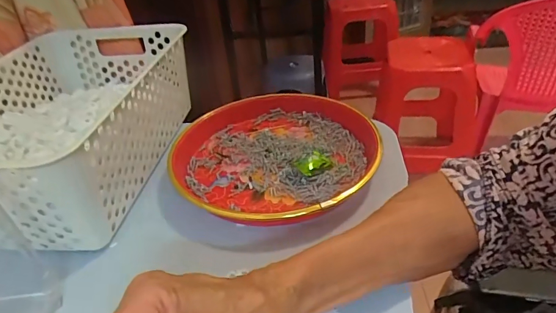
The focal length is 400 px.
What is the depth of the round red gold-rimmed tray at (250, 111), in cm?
43.0
